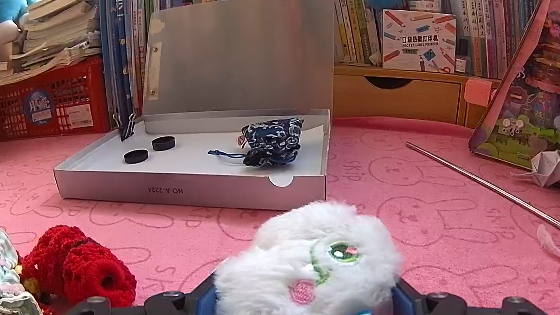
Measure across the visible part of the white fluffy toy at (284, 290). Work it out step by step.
Real size ≈ 6.6 cm
Edge pixels: (216, 310), (401, 257)
Size in pixels = √((401 - 216)² + (310 - 257)²) = 192 px
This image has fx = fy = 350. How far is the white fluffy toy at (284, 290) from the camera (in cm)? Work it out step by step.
Distance = focal length × real size / size in pixels = 350 × 6.6 / 192 = 12.0 cm
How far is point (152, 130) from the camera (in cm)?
50.5
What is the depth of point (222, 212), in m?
0.301
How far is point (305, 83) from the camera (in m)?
0.487
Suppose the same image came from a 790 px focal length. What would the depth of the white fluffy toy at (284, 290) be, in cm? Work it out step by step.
Distance = focal length × real size / size in pixels = 790 × 6.6 / 192 = 27.2 cm
